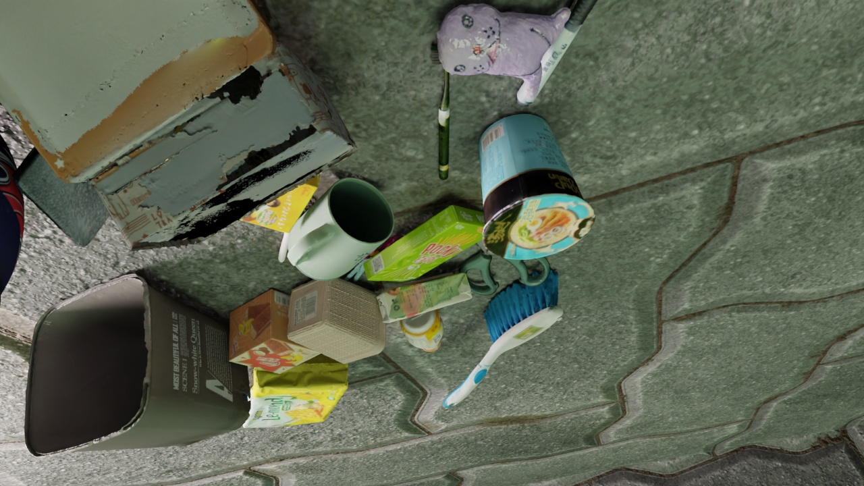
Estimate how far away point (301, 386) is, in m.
1.07
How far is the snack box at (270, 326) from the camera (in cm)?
88.7
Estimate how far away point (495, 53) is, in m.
0.50
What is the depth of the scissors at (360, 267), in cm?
81.9
